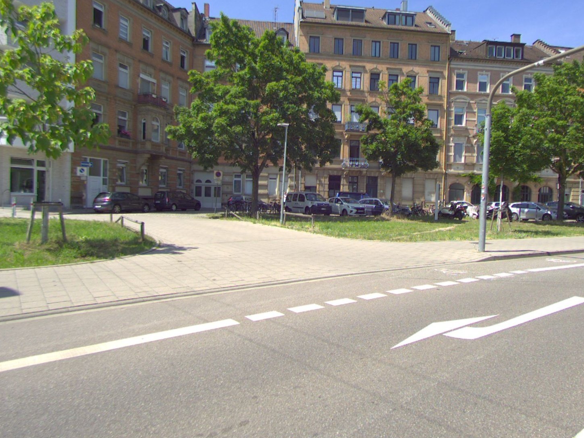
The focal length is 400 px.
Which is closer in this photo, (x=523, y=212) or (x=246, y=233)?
(x=246, y=233)

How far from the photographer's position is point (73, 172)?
1109 inches

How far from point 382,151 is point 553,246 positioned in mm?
12495

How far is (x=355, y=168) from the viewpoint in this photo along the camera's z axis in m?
41.1

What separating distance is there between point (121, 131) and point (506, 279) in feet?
100

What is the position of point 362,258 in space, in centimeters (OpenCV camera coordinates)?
(185, 97, 1038)

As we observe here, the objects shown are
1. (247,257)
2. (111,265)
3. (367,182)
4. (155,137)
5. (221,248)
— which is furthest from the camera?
(367,182)

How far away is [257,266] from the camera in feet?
28.8

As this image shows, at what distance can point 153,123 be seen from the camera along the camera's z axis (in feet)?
110

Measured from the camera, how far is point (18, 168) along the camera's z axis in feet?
101

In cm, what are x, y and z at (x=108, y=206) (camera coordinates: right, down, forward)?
(-1174, -80, 2622)

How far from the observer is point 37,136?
378 inches

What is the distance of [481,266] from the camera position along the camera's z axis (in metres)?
10.0

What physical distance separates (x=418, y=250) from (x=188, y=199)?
82.8 ft

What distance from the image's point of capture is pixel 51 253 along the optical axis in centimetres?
908

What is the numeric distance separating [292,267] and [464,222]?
61.8ft

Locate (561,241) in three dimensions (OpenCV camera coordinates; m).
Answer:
(10.98, 0.89, 16.06)

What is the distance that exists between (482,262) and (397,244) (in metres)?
2.80

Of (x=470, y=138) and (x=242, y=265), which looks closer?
(x=242, y=265)

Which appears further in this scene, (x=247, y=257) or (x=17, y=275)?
(x=247, y=257)

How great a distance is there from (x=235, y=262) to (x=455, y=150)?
38.6 meters

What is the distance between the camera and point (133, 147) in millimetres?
33035

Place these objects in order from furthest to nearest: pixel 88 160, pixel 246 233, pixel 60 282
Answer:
pixel 88 160, pixel 246 233, pixel 60 282
